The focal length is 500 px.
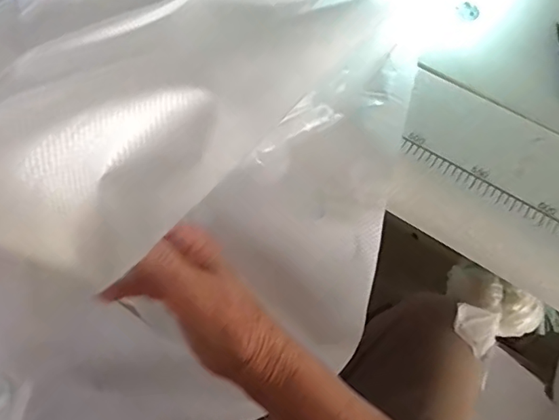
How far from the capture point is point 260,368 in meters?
0.285

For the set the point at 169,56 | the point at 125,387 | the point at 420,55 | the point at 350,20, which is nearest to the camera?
the point at 169,56

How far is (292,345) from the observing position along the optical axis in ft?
0.972

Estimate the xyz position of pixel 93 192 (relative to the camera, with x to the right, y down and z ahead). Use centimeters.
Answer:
(-9.5, -0.9, 24.7)

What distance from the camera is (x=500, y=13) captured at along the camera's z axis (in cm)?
41.8

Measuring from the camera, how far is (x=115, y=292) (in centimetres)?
33.4

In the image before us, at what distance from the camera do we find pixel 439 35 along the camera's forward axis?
0.406 m

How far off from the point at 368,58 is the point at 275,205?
130 millimetres

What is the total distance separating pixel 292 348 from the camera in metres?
0.295

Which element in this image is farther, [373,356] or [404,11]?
[373,356]

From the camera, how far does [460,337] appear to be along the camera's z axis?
51.0cm

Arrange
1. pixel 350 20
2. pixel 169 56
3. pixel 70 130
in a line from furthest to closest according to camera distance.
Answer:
pixel 350 20
pixel 169 56
pixel 70 130

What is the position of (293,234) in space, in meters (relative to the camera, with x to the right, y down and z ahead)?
(0.010, 0.018, 0.366)

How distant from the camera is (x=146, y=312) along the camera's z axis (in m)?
0.506

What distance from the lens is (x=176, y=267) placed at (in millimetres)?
271

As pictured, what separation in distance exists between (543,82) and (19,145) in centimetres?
37.3

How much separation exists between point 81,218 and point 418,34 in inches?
11.72

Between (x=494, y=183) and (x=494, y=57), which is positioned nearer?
(x=494, y=183)

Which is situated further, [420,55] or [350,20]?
[420,55]

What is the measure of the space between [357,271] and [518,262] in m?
0.109

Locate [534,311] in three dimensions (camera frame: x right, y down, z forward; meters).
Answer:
(0.246, 0.098, 0.498)

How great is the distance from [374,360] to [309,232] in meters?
0.213

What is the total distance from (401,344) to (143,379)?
25.5 cm
